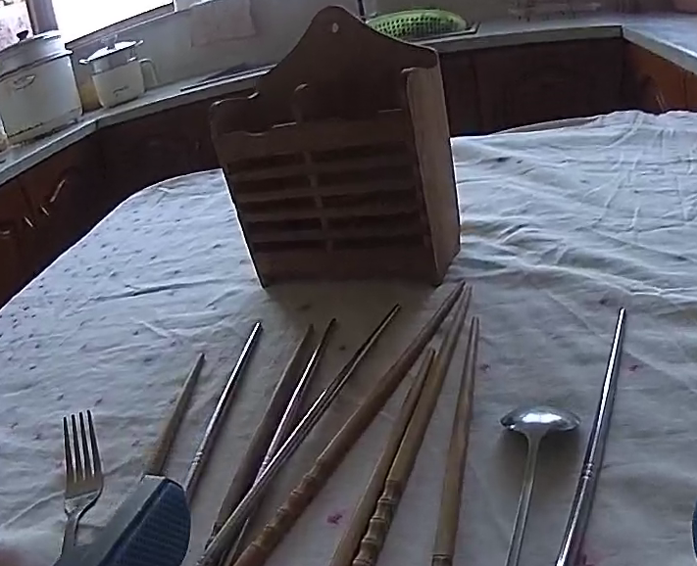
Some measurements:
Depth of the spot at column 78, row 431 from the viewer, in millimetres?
The camera is 338 millimetres from the spot at column 78, row 431.

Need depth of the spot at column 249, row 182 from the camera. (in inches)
Looks like 16.6 inches.

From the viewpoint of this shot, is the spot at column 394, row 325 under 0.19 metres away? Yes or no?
no

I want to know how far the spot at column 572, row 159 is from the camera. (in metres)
Somewhere near 0.558 metres.

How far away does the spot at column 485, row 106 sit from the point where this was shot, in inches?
That's 55.1 inches.

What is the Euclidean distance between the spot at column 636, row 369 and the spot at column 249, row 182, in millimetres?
284 millimetres

